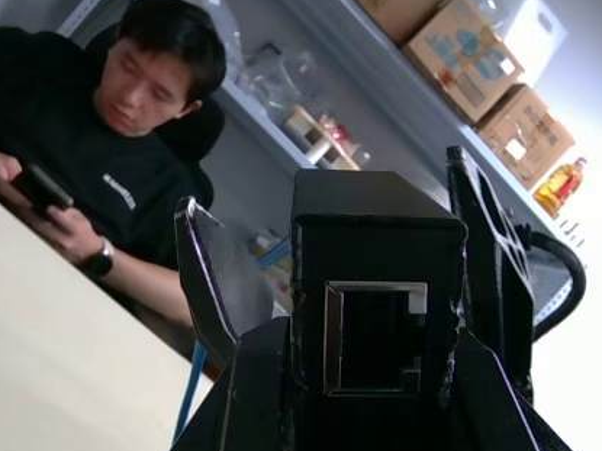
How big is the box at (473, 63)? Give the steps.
Real span ~ 24.9 cm
Edge pixels: (430, 20), (503, 93)
Span in pixels = sqrt((503 - 430)**2 + (93 - 20)**2) = 103 px
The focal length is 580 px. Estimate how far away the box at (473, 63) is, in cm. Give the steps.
Distance = focal length * real span / span in pixels = 580 * 24.9 / 103 = 140.2 cm
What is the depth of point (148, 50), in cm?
94.8
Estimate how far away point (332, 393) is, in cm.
7.5
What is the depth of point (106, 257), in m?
0.92
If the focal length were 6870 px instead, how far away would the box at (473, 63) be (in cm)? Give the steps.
Distance = focal length * real span / span in pixels = 6870 * 24.9 / 103 = 1660.8 cm
